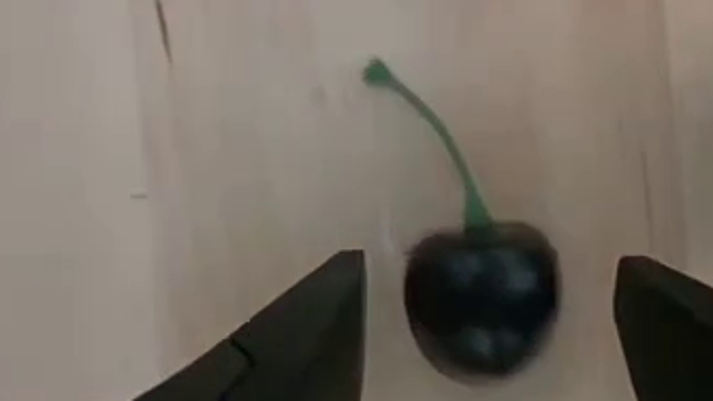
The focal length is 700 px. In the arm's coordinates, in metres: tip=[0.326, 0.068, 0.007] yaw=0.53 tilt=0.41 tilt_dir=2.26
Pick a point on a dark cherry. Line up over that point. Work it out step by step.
Dark cherry: at (485, 265)
Spot straight below the gripper: (486, 284)
Gap right in the picture ≈ 0.000 m
Gap up in the picture ≈ 0.004 m
Picture right, in the arm's axes = (cos(yaw), sin(yaw)) = (cos(0.53), sin(0.53)) = (0.863, 0.506)
Picture up, in the arm's axes = (-sin(yaw), cos(yaw)) = (-0.506, 0.863)
Move = gap right × picture right + gap up × picture up = 0.000 × (0.863, 0.506) + 0.004 × (-0.506, 0.863) = (-0.002, 0.003) m
Target = tip + move = (0.326, 0.068) + (-0.002, 0.003) = (0.324, 0.071) m
Distance to move = √((-0.002)² + 0.003²) = 0.004 m
Lined up before moving (within 0.02 m)? 0.004 < 0.02, so yes
